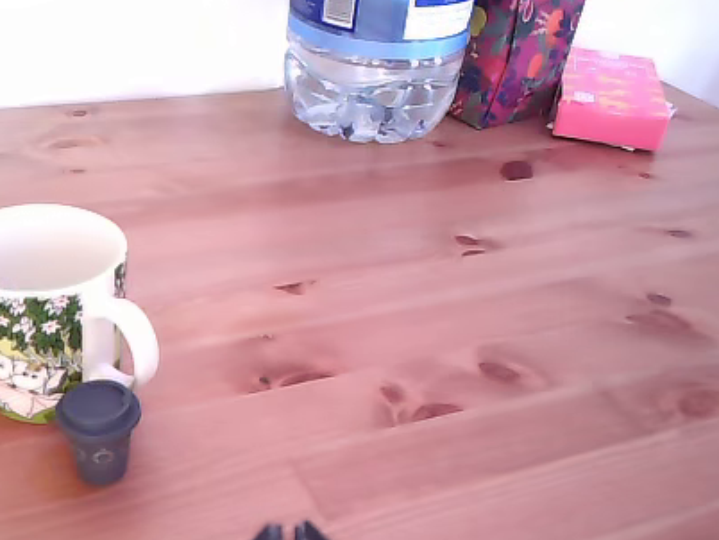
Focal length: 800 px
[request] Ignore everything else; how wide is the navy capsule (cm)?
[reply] I'd estimate 2.9 centimetres.
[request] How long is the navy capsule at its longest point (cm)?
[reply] Looks like 4.2 centimetres.
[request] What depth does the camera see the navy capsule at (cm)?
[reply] Around 31.1 centimetres.
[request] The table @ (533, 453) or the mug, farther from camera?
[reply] the table
